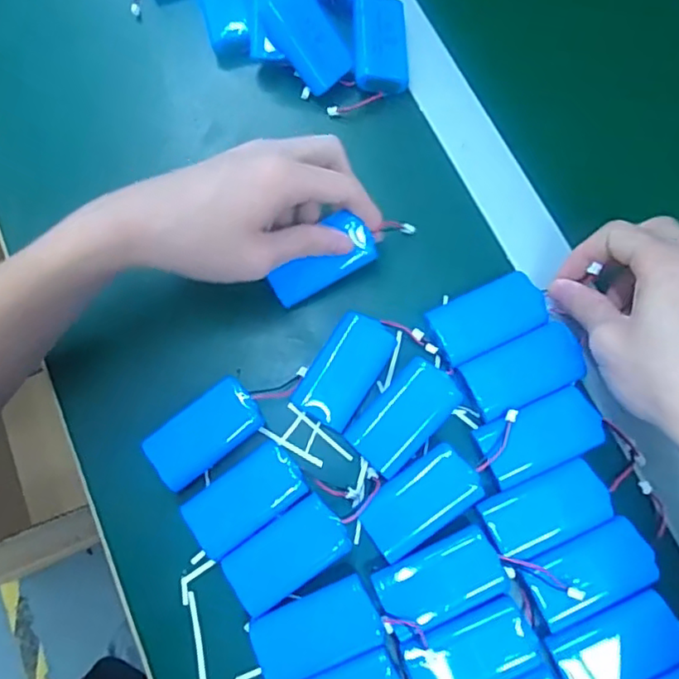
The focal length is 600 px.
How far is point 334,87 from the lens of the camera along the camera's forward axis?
0.409 metres

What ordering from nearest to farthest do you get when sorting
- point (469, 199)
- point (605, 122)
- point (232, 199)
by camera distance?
point (232, 199), point (469, 199), point (605, 122)

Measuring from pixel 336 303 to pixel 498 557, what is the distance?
6.89 inches

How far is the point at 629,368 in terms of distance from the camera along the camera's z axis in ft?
0.976

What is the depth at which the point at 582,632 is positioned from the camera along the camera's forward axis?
333 mm

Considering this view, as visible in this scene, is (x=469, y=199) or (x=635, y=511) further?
(x=469, y=199)

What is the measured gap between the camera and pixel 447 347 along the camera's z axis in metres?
0.368

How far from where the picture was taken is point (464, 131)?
41.1 cm

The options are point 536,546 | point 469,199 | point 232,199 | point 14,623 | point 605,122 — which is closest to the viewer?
point 232,199

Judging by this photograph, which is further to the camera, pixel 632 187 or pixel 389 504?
pixel 632 187

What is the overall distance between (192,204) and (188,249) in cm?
2.4

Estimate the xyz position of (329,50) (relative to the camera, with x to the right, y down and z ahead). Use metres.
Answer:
(-0.007, -0.195, 0.394)

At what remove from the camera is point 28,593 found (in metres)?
1.022

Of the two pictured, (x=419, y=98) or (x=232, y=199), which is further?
(x=419, y=98)

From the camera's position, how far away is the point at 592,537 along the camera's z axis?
0.341 meters

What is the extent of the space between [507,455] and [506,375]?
0.150 ft

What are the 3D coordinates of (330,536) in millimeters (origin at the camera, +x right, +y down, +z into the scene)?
(-5, 111, 344)

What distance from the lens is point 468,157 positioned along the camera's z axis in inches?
16.02

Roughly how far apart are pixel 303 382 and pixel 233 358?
0.055 m

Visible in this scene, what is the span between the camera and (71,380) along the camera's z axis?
380mm

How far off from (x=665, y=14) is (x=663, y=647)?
433 millimetres

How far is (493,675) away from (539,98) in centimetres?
41.9

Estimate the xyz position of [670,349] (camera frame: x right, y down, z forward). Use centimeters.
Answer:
(15.3, 0.4, 28.7)
